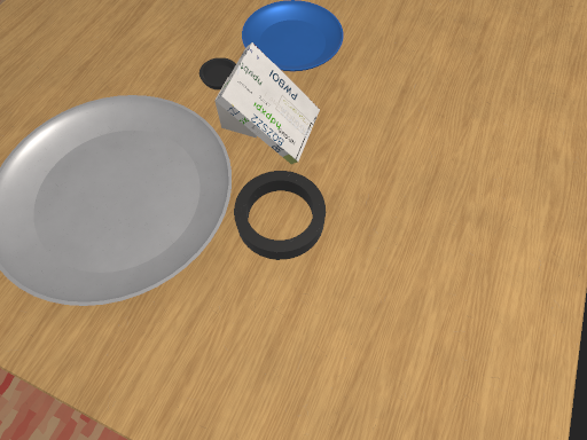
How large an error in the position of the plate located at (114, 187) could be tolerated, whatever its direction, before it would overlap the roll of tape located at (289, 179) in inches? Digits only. 0.3
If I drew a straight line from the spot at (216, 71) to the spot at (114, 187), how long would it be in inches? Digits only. 8.7
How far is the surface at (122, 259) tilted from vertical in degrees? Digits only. 90
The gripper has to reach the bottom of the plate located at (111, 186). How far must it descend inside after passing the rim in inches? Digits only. 0.8
